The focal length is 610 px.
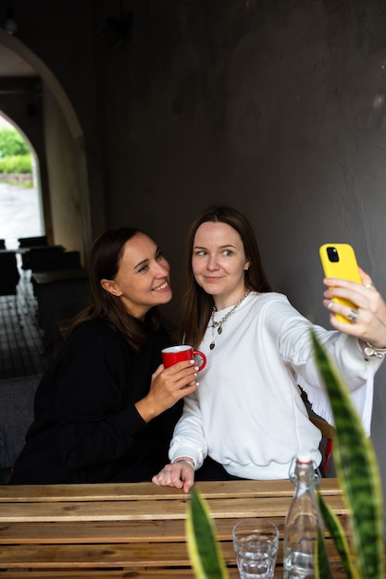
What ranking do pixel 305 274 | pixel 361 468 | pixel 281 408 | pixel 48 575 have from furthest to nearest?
pixel 305 274, pixel 281 408, pixel 48 575, pixel 361 468

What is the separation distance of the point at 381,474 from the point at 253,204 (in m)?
1.66

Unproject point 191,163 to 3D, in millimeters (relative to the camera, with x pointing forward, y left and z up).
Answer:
(4594, 14, 958)

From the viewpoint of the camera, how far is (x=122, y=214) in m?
7.03

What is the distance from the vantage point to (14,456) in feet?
7.60

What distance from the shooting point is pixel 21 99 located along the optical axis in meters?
13.5

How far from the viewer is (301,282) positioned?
289 cm

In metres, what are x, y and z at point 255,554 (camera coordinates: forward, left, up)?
(1.18, -0.12, -0.52)

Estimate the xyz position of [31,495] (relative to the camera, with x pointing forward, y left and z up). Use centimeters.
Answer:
(159, 42, -54)

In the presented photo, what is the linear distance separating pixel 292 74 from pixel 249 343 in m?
1.50

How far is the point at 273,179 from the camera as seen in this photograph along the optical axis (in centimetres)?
313

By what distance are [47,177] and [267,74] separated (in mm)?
11571

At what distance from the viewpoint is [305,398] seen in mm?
2209

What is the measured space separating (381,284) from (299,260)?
70 cm

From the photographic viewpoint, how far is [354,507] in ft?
2.27

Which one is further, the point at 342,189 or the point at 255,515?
the point at 342,189

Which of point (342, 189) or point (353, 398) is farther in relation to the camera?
point (342, 189)

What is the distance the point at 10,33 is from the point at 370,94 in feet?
18.6

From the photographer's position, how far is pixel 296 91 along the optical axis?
279 centimetres

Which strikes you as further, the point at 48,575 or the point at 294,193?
the point at 294,193

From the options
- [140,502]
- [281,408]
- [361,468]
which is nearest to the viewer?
[361,468]

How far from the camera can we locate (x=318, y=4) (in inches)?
98.8

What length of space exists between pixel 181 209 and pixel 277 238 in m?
1.91
